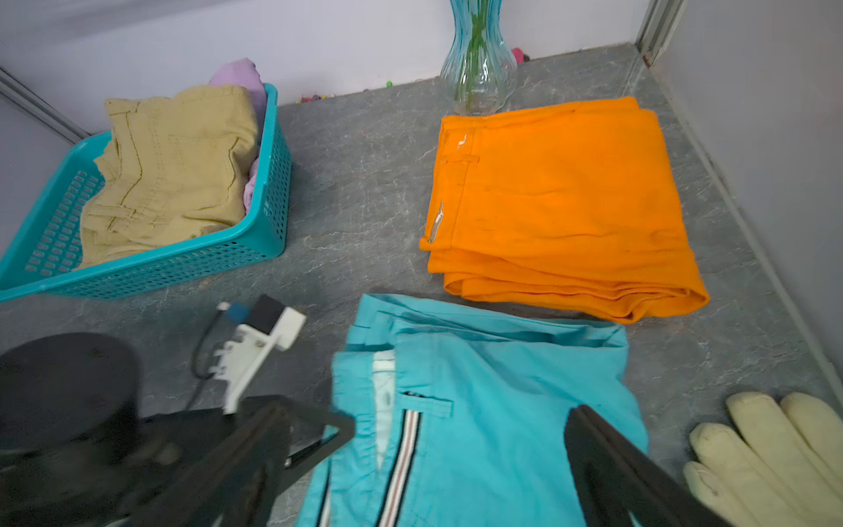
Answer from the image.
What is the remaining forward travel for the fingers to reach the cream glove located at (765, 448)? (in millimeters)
The cream glove located at (765, 448): 95 millimeters.
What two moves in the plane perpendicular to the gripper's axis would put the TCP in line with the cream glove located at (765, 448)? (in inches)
You'd move 11.1 inches to the right and 6.0 inches down.
